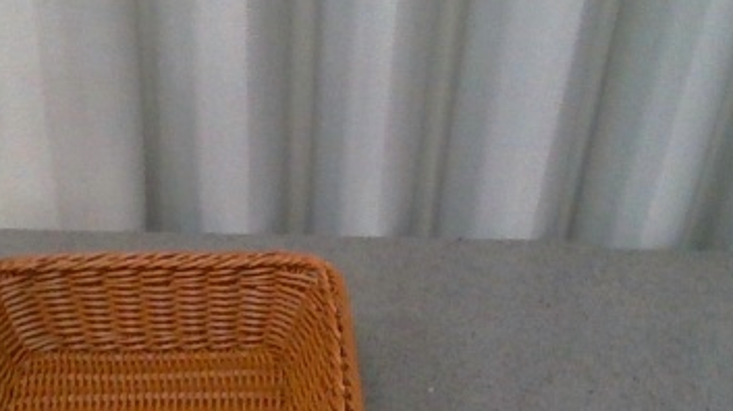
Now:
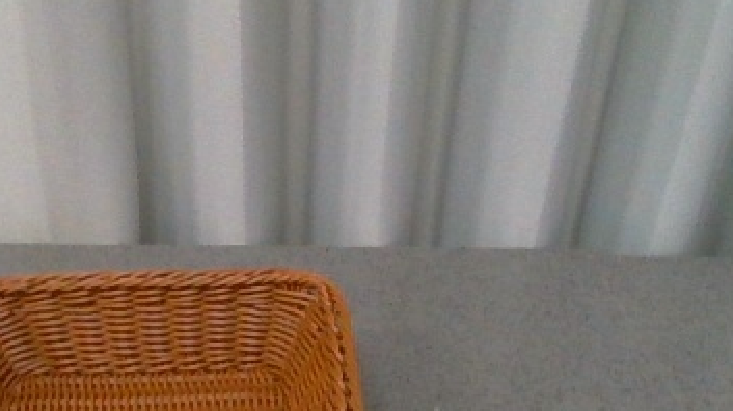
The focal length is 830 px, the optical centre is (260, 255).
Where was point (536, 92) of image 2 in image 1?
[532, 87]
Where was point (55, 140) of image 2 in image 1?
[65, 129]
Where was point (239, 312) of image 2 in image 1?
[242, 293]
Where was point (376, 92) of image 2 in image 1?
[377, 86]
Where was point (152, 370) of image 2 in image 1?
[157, 348]
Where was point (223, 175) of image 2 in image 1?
[227, 165]
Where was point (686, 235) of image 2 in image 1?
[678, 228]
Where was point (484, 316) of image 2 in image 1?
[479, 303]
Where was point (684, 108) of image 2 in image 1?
[676, 104]
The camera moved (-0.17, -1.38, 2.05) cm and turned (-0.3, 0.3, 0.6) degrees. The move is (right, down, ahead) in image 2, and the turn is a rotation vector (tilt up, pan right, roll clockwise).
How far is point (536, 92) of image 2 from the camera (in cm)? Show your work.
Same point in image 1: (532, 87)
Lens distortion: small
Without the rotation = (532, 87) rotated by (0.3, -0.3, -0.6) degrees = (526, 80)
Parallax in y = 80 - 92 = -12 px
Pixels from centre = 80 - 255 = -175 px
Depth = (focal length * move down - pixels from centre * move ahead) / parallax = (830 * (-1.38) - (-175) * 2.05) / (-12) = (-1145.4 - (-358.75)) / (-12) = -786.65 / (-12) = 65.6 cm
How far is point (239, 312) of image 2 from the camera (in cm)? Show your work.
Same point in image 1: (242, 293)
Lens distortion: small
Without the rotation = (242, 293) rotated by (0.3, -0.3, -0.6) degrees = (238, 289)
Parallax in y = 289 - 312 = -23 px
Pixels from centre = 289 - 255 = 34 px
Depth = (focal length * move down - pixels from centre * move ahead) / parallax = (830 * (-1.38) - 34 * 2.05) / (-23) = (-1145.4 - 69.7) / (-23) = -1215.1 / (-23) = 52.8 cm
